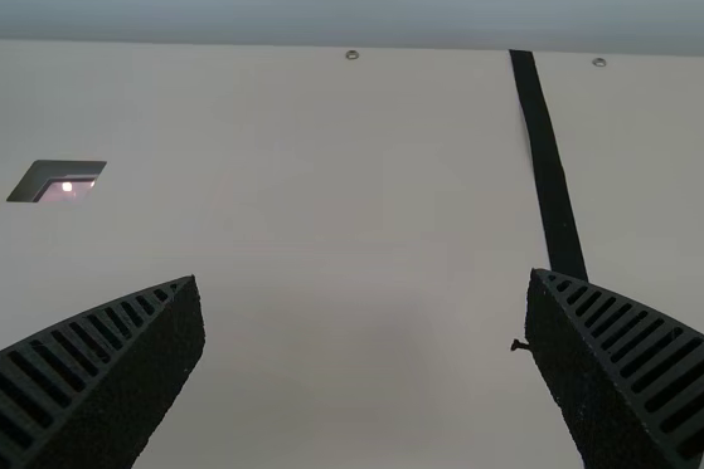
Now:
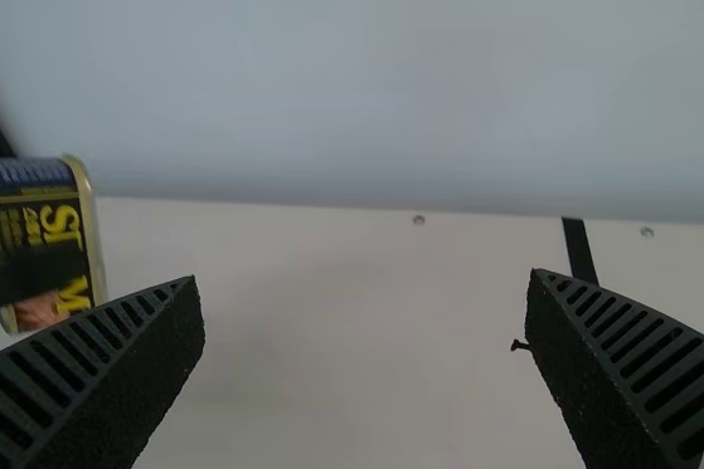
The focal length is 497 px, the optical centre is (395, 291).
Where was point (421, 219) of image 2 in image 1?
[354, 54]
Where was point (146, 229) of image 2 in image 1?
[27, 70]
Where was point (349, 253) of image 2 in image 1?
[273, 88]
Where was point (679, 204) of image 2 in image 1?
[633, 34]
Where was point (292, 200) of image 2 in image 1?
[206, 41]
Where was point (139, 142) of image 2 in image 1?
out of view
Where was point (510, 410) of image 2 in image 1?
[454, 231]
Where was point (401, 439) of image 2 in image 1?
[335, 264]
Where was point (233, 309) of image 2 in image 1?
[139, 148]
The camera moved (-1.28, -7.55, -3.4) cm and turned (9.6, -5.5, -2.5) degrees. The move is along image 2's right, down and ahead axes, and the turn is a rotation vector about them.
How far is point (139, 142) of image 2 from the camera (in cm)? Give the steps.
In image 1: out of view, so can't triangulate
Estimated depth: about 63.8 cm
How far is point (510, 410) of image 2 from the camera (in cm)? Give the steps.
In image 1: (454, 231)
Lens distortion: small
Without the rotation = (454, 231) rotated by (-9.6, 5.5, 2.5) degrees = (503, 318)
Shift in y = 318 - 410 = -92 px
Pixels from centre = 318 - 291 = 27 px
Depth = (focal length * move down - pixels from centre * move ahead) / shift = (497 * (-7.55) - 27 * (-3.4)) / (-92) = (-3752.35 - (-91.8)) / (-92) = -3660.55 / (-92) = 39.8 cm
